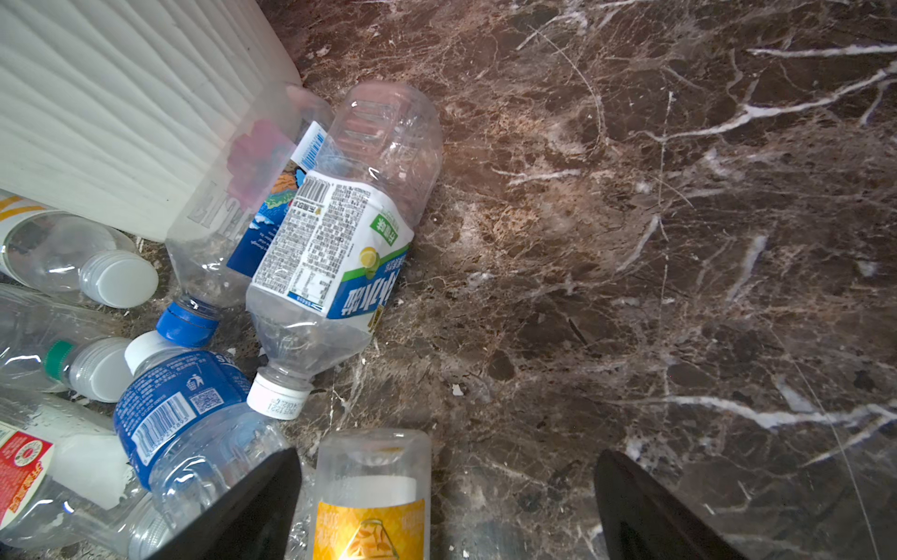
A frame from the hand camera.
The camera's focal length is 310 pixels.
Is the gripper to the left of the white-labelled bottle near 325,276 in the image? no
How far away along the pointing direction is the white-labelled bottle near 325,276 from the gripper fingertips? 89mm
